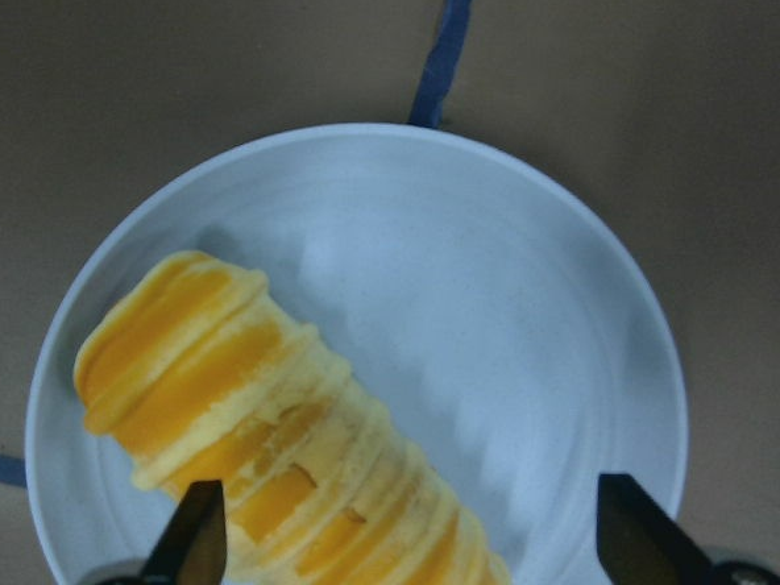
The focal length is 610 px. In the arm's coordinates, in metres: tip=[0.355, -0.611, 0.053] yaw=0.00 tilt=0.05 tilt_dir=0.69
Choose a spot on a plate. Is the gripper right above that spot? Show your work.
Plate: pixel (482, 302)
Spot straight below the gripper: (402, 472)
Offset right in the picture: about 0.030 m
Offset up in the picture: about 0.044 m
Picture right, in the arm's axes = (cos(yaw), sin(yaw)) = (cos(0.00), sin(0.00)) = (1.000, 0.000)
Picture up, in the arm's axes = (-sin(yaw), cos(yaw)) = (0.000, 1.000)
Move = offset right * picture right + offset up * picture up = 0.030 * (1.000, 0.000) + 0.044 * (0.000, 1.000) = (0.030, 0.044) m
Target = tip + move = (0.355, -0.611) + (0.030, 0.044) = (0.385, -0.567) m
Length of the move = sqrt(0.030^2 + 0.044^2) = 0.053 m
Lined up (within 0.02 m)? 0.053 >= 0.02, so no
